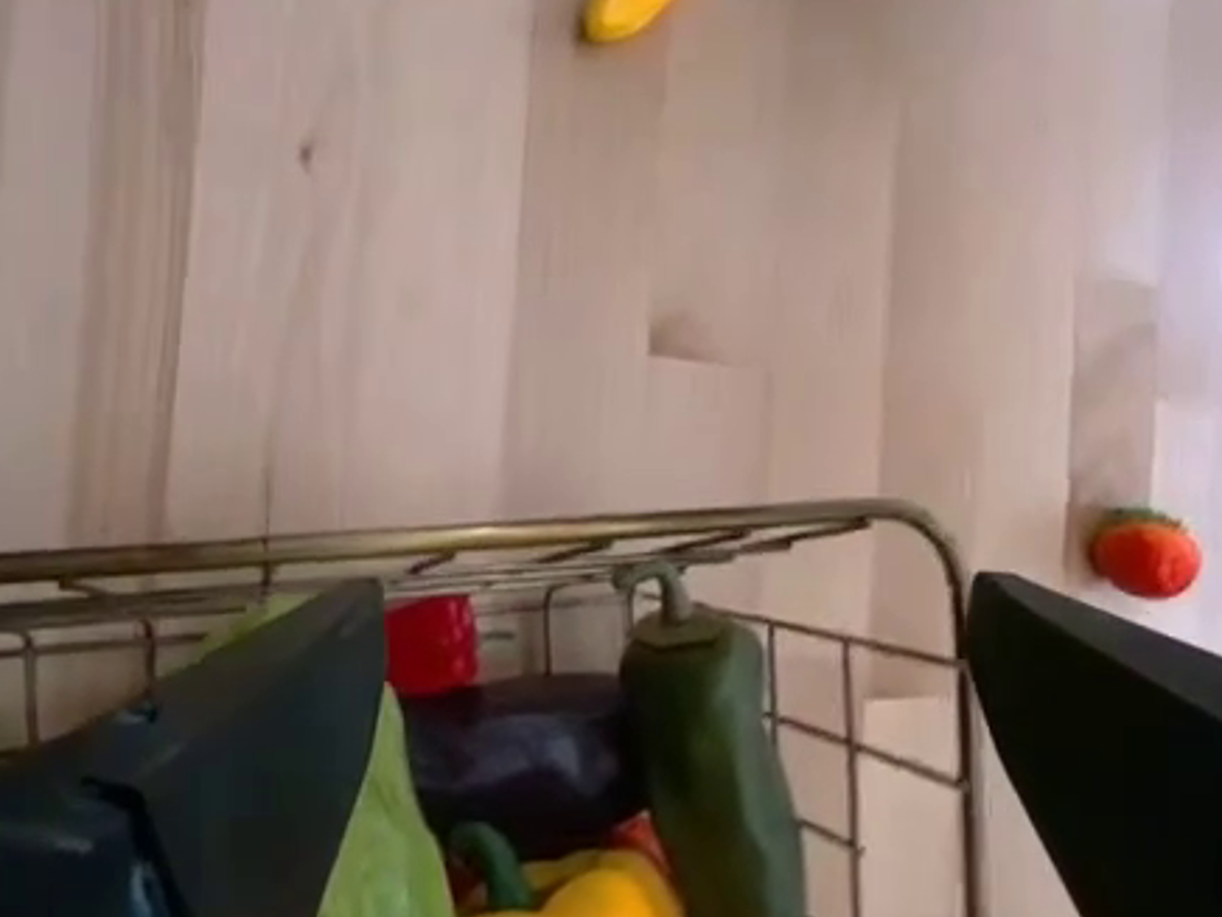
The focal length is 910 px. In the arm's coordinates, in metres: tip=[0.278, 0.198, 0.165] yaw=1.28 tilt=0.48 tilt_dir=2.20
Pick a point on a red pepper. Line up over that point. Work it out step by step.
Red pepper: pixel (433, 637)
Spot straight below the gripper: (442, 538)
Offset right in the picture ≈ -0.006 m
Offset up in the picture ≈ -0.025 m
Picture right, in the arm's axes = (cos(yaw), sin(yaw)) = (cos(1.28), sin(1.28)) = (0.287, 0.958)
Picture up, in the arm's axes = (-sin(yaw), cos(yaw)) = (-0.958, 0.287)
Move = offset right × picture right + offset up × picture up = -0.006 × (0.287, 0.958) + (-0.025) × (-0.958, 0.287) = (0.022, -0.013) m
Goal = tip + move = (0.278, 0.198) + (0.022, -0.013) = (0.300, 0.185) m
Length of the move = √(0.022² + (-0.013)²) = 0.026 m
Already lined up (within 0.02 m)? 0.026 ≥ 0.02, so no
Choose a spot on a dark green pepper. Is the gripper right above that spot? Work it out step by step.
Dark green pepper: pixel (693, 663)
Spot straight below the gripper: (442, 538)
Offset right in the picture ≈ 0.049 m
Offset up in the picture ≈ -0.026 m
Picture right, in the arm's axes = (cos(yaw), sin(yaw)) = (cos(1.28), sin(1.28)) = (0.287, 0.958)
Picture up, in the arm's axes = (-sin(yaw), cos(yaw)) = (-0.958, 0.287)
Move = offset right × picture right + offset up × picture up = 0.049 × (0.287, 0.958) + (-0.026) × (-0.958, 0.287) = (0.039, 0.039) m
Goal = tip + move = (0.278, 0.198) + (0.039, 0.039) = (0.317, 0.237) m
Length of the move = √(0.039² + 0.039²) = 0.055 m
Lined up (within 0.02 m)? 0.055 ≥ 0.02, so no
